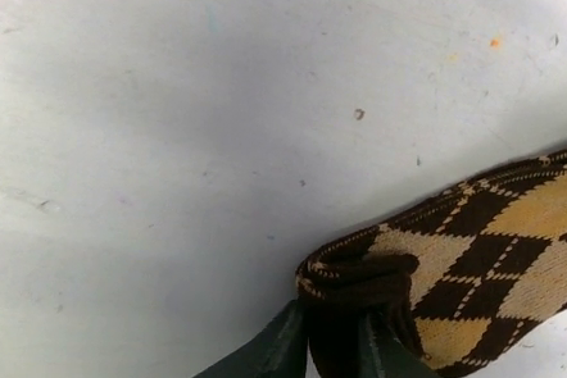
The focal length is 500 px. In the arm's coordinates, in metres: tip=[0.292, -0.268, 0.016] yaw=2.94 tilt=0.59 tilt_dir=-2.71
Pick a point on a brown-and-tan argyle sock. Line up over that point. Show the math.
Brown-and-tan argyle sock: at (543, 236)
Where the gripper would land: (332, 312)
Offset right in the picture ≈ 0.077 m
Offset up in the picture ≈ 0.010 m
Picture right, in the arm's axes = (cos(yaw), sin(yaw)) = (cos(2.94), sin(2.94)) = (-0.980, 0.200)
Picture up, in the arm's axes = (-sin(yaw), cos(yaw)) = (-0.200, -0.980)
Move = offset right · picture right + offset up · picture up = 0.077 · (-0.980, 0.200) + 0.010 · (-0.200, -0.980) = (-0.077, 0.006) m
Target = tip + move = (0.292, -0.268) + (-0.077, 0.006) = (0.215, -0.262) m
Length of the move = √((-0.077)² + 0.006²) = 0.077 m
Lined up to begin with (within 0.02 m)? 0.077 ≥ 0.02, so no
